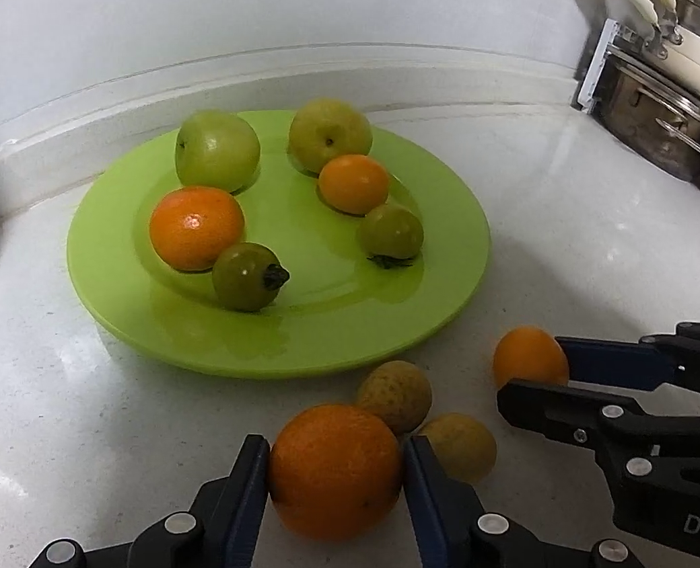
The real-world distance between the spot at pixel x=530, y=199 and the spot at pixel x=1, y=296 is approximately fourteen inches.
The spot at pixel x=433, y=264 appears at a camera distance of eight inches.
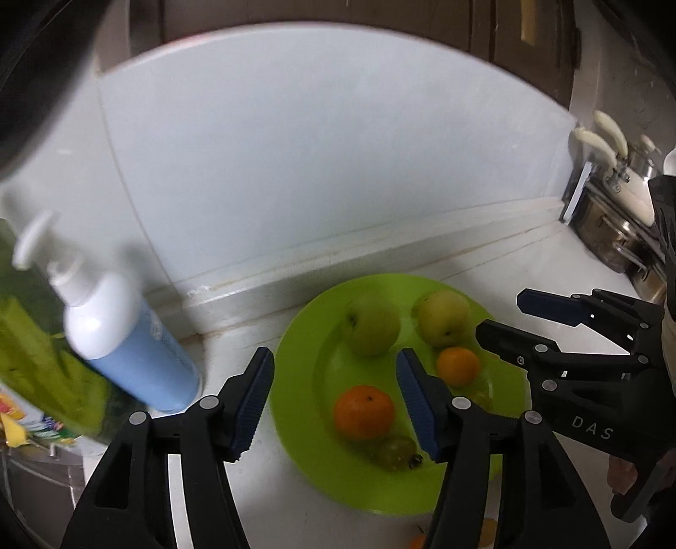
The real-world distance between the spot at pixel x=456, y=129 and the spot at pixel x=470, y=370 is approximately nine inches.
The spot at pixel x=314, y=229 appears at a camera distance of nine inches.
